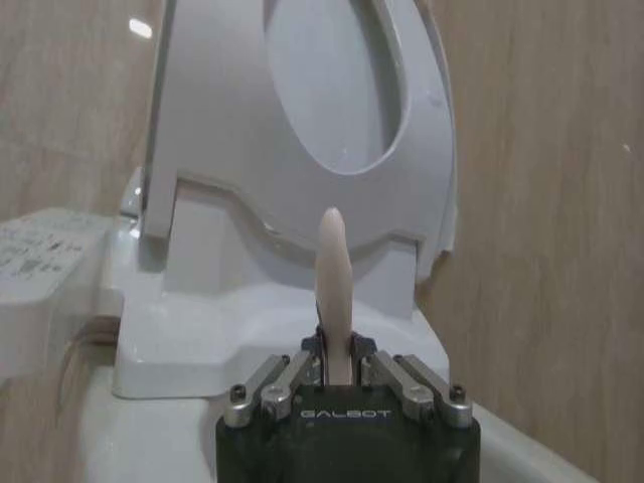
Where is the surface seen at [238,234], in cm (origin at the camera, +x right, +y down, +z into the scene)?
(-9.2, -0.9, 34.3)

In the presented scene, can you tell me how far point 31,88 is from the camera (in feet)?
1.653

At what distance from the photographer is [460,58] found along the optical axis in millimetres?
828

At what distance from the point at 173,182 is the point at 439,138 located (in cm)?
32.4

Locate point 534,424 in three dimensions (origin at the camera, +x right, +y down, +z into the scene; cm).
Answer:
(38.0, 24.3, 58.8)

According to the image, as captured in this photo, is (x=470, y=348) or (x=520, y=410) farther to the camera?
(x=470, y=348)

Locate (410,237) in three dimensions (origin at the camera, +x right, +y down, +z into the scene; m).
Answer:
(0.114, -0.008, 0.444)

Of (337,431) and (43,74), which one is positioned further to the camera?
(43,74)

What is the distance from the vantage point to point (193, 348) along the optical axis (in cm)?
27.5

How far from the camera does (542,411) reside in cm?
57.9

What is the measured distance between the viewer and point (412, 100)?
0.408m

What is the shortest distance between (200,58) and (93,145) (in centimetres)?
37.5

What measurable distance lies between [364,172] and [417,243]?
12.1cm

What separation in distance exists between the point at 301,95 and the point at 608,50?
55.3 centimetres

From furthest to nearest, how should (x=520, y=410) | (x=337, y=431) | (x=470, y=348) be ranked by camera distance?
(x=470, y=348), (x=520, y=410), (x=337, y=431)

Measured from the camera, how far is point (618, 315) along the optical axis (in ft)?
1.662

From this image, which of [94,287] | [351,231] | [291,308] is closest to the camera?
[94,287]

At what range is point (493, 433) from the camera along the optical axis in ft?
1.000

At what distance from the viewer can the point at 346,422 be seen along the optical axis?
11.8 centimetres

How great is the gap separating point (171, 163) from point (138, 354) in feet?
0.429

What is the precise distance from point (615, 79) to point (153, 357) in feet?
2.437

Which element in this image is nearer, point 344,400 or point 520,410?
point 344,400

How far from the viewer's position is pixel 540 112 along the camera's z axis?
644 mm
